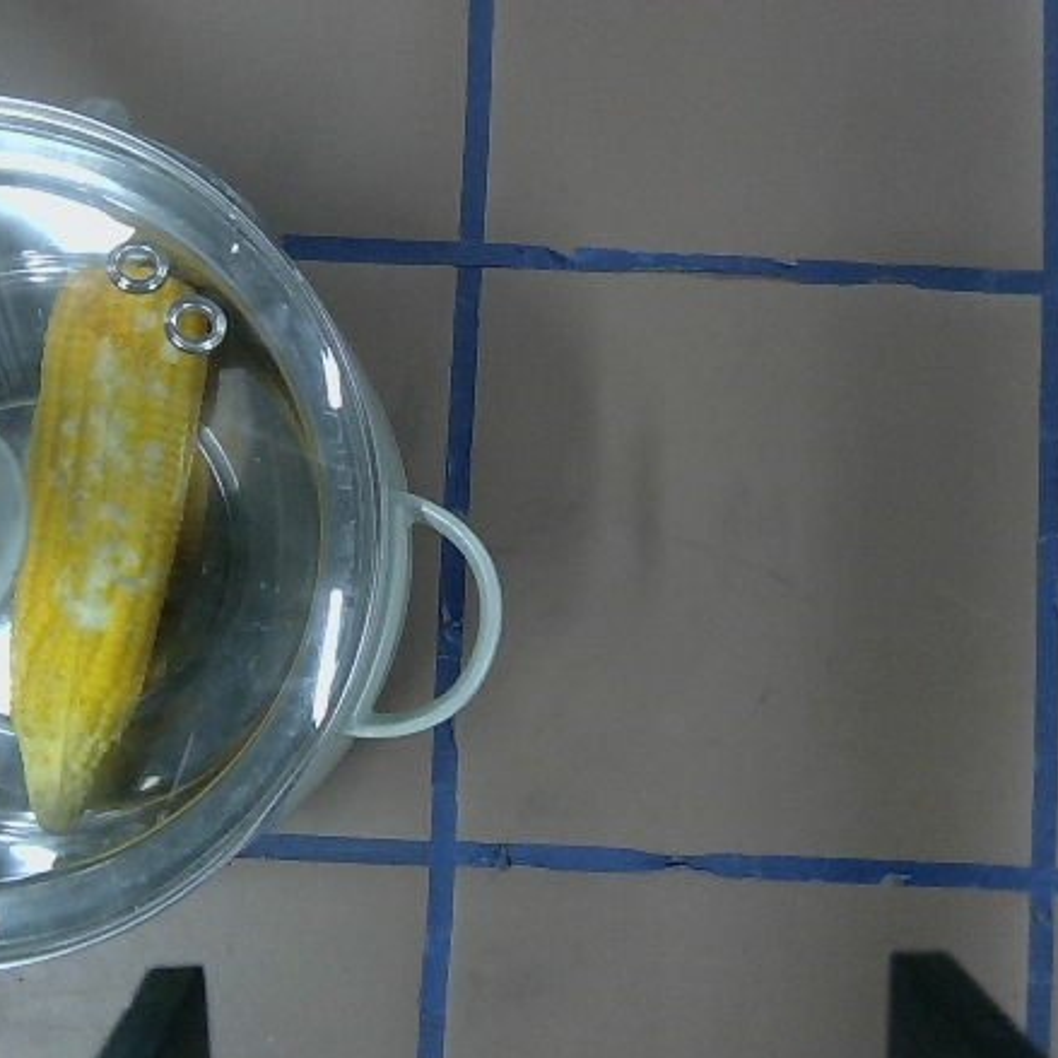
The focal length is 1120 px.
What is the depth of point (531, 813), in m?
0.436
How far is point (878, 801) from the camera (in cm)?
43.6
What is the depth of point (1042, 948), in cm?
43.4
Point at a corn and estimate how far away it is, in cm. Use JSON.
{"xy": [112, 435], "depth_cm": 34.9}
